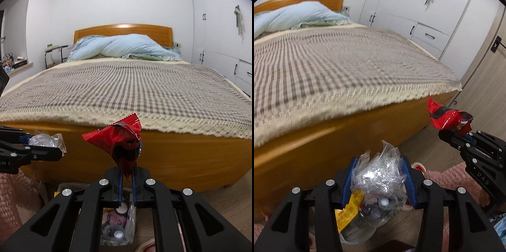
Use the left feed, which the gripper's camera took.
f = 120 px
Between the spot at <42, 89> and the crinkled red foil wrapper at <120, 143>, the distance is 0.438 m.
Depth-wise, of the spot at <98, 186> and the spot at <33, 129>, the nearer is the spot at <98, 186>.
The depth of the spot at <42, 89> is 0.353 m.
